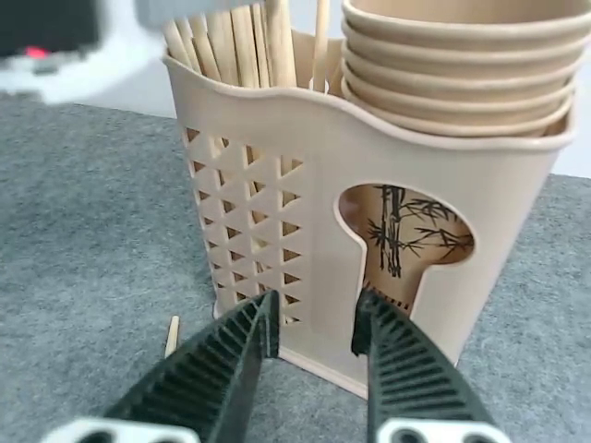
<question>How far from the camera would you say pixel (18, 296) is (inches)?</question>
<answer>Maybe 10.4 inches.</answer>
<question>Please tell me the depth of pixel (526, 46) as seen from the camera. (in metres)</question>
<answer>The camera is 0.101 metres from pixel (526, 46).</answer>
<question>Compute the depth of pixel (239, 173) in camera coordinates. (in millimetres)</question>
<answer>Around 172 millimetres.</answer>
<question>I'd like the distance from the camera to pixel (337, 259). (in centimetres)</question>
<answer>Maybe 17.3 centimetres.</answer>
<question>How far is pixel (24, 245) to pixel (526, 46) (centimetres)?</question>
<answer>33.1 centimetres or so.</answer>
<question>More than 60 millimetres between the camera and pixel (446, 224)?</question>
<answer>Yes</answer>
